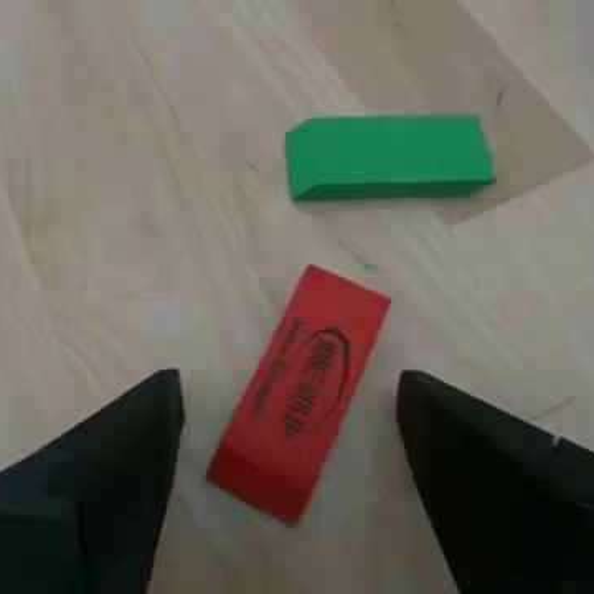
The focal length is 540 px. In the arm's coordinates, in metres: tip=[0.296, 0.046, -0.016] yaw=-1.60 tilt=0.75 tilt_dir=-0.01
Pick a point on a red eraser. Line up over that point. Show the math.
Red eraser: pixel (301, 393)
Spot straight below the gripper: (285, 389)
Gap right in the picture ≈ 0.003 m
Gap up in the picture ≈ -0.001 m
Picture right, in the arm's axes = (cos(yaw), sin(yaw)) = (cos(-1.60), sin(-1.60)) = (-0.029, -1.000)
Picture up, in the arm's axes = (-sin(yaw), cos(yaw)) = (1.000, -0.029)
Move = gap right × picture right + gap up × picture up = 0.003 × (-0.029, -1.000) + (-0.001) × (1.000, -0.029) = (-0.001, -0.003) m
Goal = tip + move = (0.296, 0.046) + (-0.001, -0.003) = (0.295, 0.043) m
Length of the move = √((-0.001)² + (-0.003)²) = 0.003 m
Already lined up (within 0.02 m)? 0.003 < 0.02, so yes
